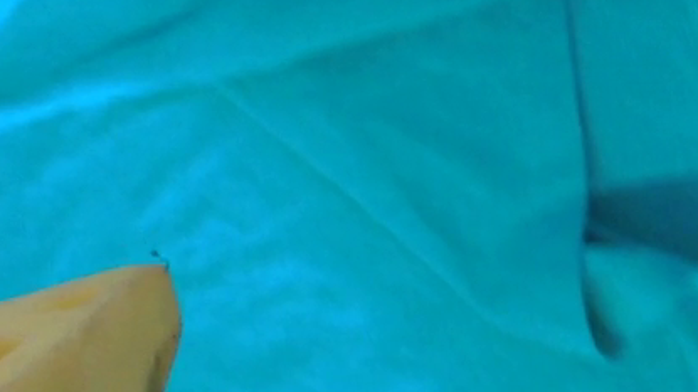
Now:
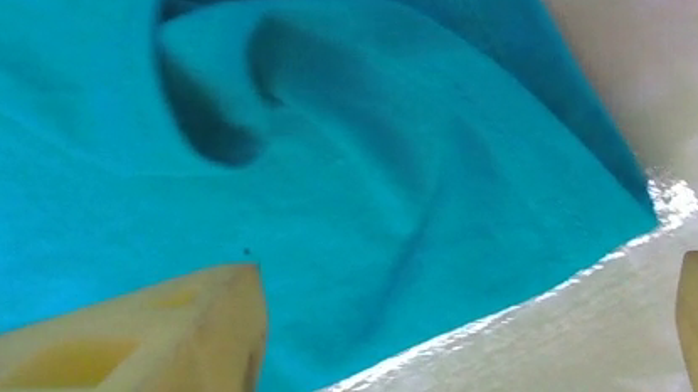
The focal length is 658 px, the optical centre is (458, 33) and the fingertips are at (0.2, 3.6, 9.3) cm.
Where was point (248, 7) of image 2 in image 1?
[662, 263]
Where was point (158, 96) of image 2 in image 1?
[580, 299]
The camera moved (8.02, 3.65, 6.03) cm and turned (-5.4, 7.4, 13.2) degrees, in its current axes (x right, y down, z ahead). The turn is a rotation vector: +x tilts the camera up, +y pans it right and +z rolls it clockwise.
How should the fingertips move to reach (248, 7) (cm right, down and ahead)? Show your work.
Match in image 1: (662, 263)
Lens distortion: small
Corrected for the turn = (662, 263) rotated by (5.4, -7.4, -13.2) degrees = (606, 150)
Disparity in x = 606 - 248 = 358 px
Pixels from centre = 606 - 458 = 148 px
Depth = (focal length * move right - pixels from centre * move ahead) / disparity = (658 * 8.02 - 148 * 6.03) / 358 = (5277.16 - 892.44) / 358 = 4384.72 / 358 = 12.2 cm
Right of the camera = (x - centre x) * depth / focal length = (248 - 458) * 12.2 / 658 = -3.9 cm
Down from the camera = (y - centre y) * depth / focal length = (7 - 33) * 12.2 / 658 = -0.5 cm
From the fingertips = (right, down, depth) - fingertips = (-3.9, -0.5, 12.2) - (0.2, 3.6, 9.3) = (-4.1, -4.1, 2.9) cm
Would closing now pinch that exact spot? no
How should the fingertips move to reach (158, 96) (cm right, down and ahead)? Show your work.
Match in image 1: (580, 299)
Lens distortion: small
Corrected for the turn = (580, 299) rotated by (5.4, -7.4, -13.2) degrees = (539, 202)
Disparity in x = 539 - 158 = 381 px
Pixels from centre = 539 - 458 = 81 px
Depth = (focal length * move right - pixels from centre * move ahead) / disparity = (658 * 8.02 - 81 * 6.03) / 381 = (5277.16 - 488.43) / 381 = 4788.73 / 381 = 12.6 cm
Right of the camera = (x - centre x) * depth / focal length = (158 - 458) * 12.6 / 658 = -5.7 cm
Down from the camera = (y - centre y) * depth / focal length = (96 - 33) * 12.6 / 658 = 1.2 cm
From the fingertips = (right, down, depth) - fingertips = (-5.7, 1.2, 12.6) - (0.2, 3.6, 9.3) = (-5.9, -2.4, 3.3) cm
Would closing now pinch that exact spot? no
